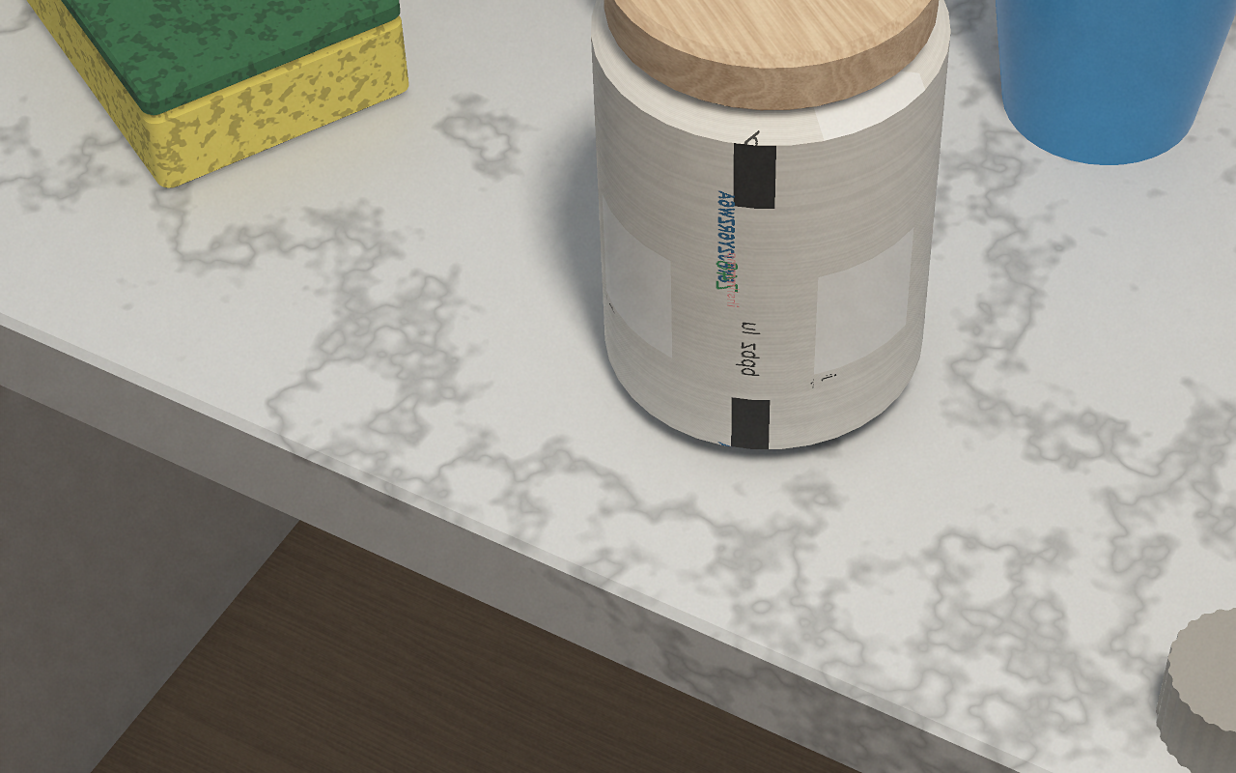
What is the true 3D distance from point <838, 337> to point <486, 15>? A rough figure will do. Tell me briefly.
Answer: Straight line: 19cm.
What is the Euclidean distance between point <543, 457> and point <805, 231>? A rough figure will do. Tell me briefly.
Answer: The distance is about 10cm.
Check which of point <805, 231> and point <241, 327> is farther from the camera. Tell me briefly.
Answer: Point <241, 327> is the farther one.
